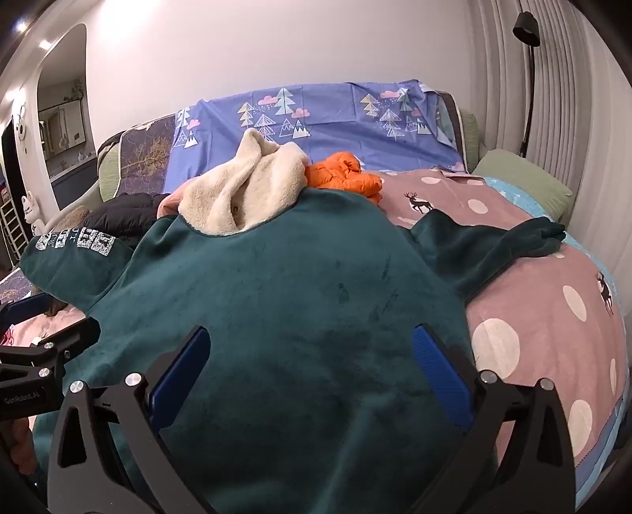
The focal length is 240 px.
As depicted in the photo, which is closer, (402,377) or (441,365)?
(441,365)

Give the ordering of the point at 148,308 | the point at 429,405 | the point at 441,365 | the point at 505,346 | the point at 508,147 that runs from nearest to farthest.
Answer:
the point at 441,365 < the point at 429,405 < the point at 505,346 < the point at 148,308 < the point at 508,147

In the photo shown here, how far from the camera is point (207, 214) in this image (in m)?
0.37

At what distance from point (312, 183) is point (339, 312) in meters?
0.26

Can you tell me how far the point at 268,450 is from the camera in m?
0.14

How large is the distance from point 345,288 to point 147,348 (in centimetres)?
24.6

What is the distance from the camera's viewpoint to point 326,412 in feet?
0.54

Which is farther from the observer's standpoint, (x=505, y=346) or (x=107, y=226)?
(x=107, y=226)

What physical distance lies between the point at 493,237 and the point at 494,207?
0.34 meters

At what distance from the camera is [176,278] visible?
0.31 metres

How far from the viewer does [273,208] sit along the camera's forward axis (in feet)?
1.16

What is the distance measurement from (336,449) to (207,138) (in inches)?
48.49

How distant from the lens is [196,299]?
10.82 inches

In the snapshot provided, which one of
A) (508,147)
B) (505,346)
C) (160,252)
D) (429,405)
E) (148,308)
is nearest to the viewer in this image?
(429,405)

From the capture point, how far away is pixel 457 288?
9.83 inches

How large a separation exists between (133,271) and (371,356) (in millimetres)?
392

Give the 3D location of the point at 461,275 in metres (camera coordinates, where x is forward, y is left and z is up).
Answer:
(0.269, -0.188, -0.025)

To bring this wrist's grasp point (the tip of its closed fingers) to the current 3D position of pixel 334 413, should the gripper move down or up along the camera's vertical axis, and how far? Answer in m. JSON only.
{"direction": "down", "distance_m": 0.087}

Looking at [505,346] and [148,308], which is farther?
[148,308]

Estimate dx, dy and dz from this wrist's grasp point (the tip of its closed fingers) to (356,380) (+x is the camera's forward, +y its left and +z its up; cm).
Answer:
(5.5, -3.4, -6.8)

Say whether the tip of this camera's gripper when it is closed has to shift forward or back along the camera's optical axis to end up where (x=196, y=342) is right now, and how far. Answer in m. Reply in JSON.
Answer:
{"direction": "back", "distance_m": 0.034}

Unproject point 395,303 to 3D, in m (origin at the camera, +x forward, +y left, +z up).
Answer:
(0.244, -0.085, -0.049)

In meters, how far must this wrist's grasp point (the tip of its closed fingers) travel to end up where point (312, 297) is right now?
0.13

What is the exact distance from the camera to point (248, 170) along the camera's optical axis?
40.3 cm

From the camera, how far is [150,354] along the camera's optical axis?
21.7cm

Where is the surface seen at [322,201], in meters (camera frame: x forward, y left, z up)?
(0.371, -0.012, 0.084)

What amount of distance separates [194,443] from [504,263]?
1.348 feet
